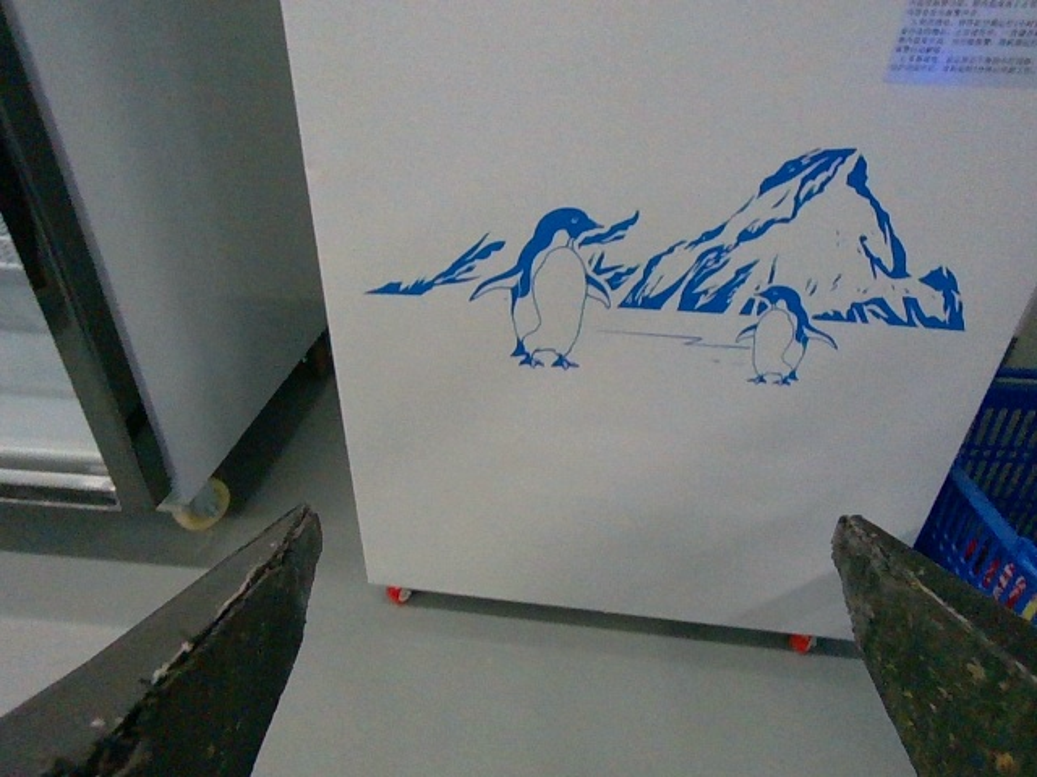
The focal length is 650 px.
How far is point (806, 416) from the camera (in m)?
0.48
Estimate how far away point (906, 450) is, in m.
0.48
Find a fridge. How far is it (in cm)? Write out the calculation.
Position in the image: (678, 275)
Edges: (329, 318), (1019, 318)
Span in the image = 1019 - 329 = 690 px
True span ≈ 48.0 cm
Depth = focal length · true span / span in the image = 650 · 48.0 / 690 = 45.2 cm
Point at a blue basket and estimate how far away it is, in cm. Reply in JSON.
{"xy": [977, 533], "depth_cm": 54.9}
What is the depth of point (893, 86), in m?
0.36
